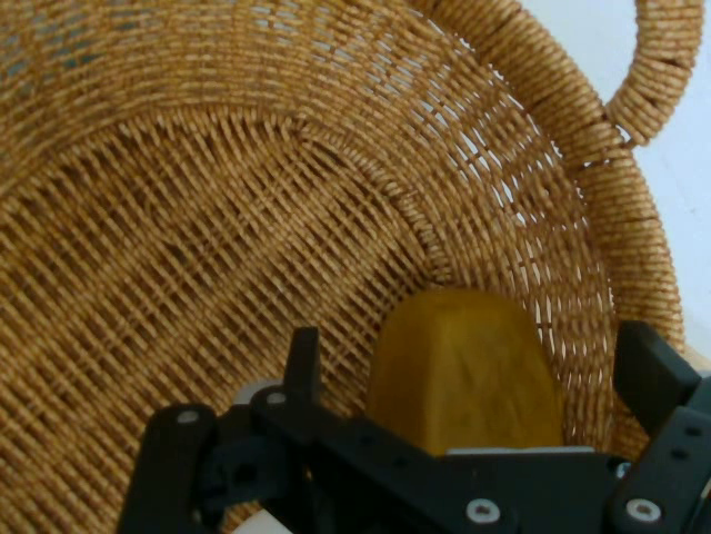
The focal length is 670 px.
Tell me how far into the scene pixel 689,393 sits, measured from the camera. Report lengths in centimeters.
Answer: roughly 14.5 cm
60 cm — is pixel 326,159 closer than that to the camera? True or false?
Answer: true
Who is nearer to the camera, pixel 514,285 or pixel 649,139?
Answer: pixel 649,139
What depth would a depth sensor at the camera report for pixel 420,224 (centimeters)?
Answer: roughly 26.4 cm
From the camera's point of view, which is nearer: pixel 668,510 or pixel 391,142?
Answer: pixel 668,510
